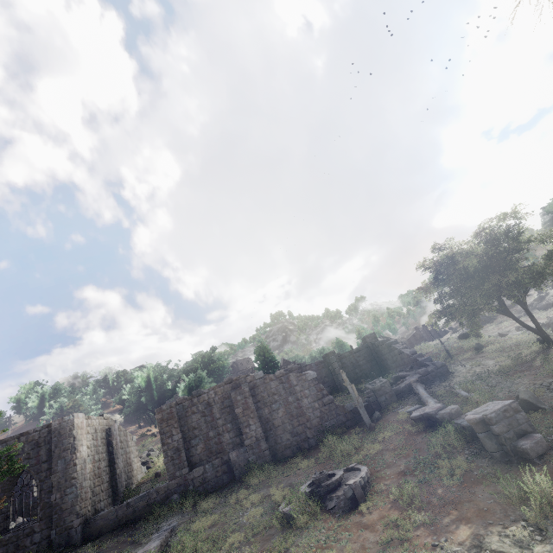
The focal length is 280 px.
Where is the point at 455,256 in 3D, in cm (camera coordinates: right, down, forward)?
(1247, -141, 1923)

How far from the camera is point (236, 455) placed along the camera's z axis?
1756cm

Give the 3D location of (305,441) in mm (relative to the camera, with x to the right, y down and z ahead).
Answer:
(1907, 10846, 18219)

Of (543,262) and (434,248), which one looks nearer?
(543,262)

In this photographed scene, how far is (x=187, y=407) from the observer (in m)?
19.0

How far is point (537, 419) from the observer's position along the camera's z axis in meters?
10.8

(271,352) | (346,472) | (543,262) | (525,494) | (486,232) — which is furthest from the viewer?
(271,352)

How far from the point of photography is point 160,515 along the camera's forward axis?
1527cm

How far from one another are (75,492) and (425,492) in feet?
61.4

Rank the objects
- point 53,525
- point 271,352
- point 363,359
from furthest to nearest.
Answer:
point 271,352, point 363,359, point 53,525

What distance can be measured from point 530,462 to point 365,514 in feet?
18.4

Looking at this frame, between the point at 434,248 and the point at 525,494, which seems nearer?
the point at 525,494

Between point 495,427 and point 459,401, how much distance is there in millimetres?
6486

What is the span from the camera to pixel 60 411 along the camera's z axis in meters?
62.6

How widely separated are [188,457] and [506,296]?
76.5 feet

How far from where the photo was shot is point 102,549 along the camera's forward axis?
13477 millimetres

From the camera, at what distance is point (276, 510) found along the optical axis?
11977 mm

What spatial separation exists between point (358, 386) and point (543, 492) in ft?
60.6

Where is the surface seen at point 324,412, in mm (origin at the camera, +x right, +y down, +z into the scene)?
(3290, 9336, 18969)

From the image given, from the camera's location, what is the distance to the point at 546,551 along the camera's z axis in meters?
6.08

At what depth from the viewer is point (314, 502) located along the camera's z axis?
10.8 meters

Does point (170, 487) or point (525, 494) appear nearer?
point (525, 494)

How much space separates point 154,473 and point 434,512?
24.4m
